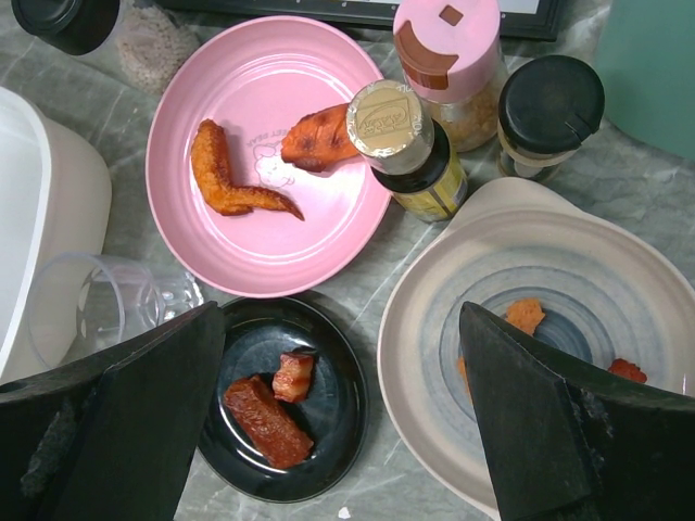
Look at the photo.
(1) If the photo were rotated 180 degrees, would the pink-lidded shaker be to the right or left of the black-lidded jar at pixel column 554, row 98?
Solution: right
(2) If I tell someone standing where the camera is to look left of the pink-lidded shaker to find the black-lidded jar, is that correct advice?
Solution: no
